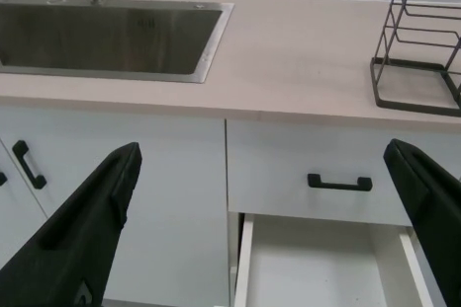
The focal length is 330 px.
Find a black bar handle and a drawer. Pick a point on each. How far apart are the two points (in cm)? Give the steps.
Black bar handle: at (20, 148), depth ~ 53.5 cm
Drawer: at (329, 276), depth ~ 70.4 cm
Gap across the image ~ 61.9 cm
Depth gap = 70.4 - 53.5 = 16.9 cm
Distance = sqrt(gap across the image**2 + depth gap**2) = sqrt(61.9**2 + 16.9**2) = 64.2 cm
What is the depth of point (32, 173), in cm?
56.8
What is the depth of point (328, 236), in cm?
77.6
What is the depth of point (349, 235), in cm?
77.8
